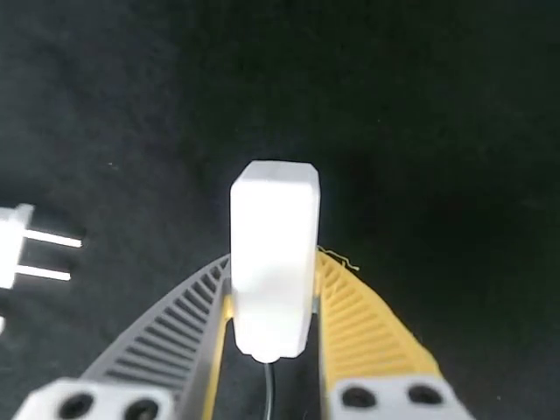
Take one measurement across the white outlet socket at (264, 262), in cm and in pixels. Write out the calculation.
Physical size ≈ 2.2 cm
Opposite edges: (231, 262), (315, 262)
Apparent size = 315 − 231 = 84 px
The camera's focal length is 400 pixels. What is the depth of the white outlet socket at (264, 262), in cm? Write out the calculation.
Depth = focal length × physical size / apparent size = 400 × 2.2 / 84 = 10.5 cm
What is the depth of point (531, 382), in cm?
14.7
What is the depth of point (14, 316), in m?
0.139
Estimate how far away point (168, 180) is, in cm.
12.0
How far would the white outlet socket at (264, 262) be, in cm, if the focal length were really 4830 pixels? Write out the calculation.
Depth = focal length × physical size / apparent size = 4830 × 2.2 / 84 = 126.5 cm
